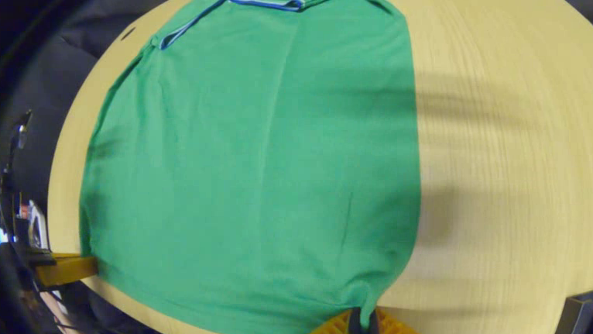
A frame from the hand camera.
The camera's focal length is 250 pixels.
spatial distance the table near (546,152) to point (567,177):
1 in
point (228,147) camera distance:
7 in
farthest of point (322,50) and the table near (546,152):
Point (322,50)
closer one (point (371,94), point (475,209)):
Point (475,209)
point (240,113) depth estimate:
7 in
